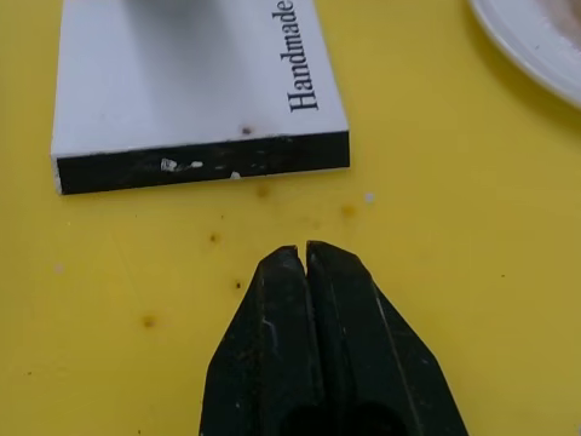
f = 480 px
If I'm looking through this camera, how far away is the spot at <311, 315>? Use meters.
Looks like 0.073 m.
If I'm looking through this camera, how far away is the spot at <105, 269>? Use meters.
Looks like 0.123 m.
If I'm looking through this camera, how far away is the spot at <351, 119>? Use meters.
Looks like 0.152 m.
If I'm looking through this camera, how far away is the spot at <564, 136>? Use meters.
Looks like 0.158 m.
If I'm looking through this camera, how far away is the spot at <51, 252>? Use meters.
Looks like 0.124 m.
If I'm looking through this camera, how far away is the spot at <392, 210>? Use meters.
Looks like 0.139 m.
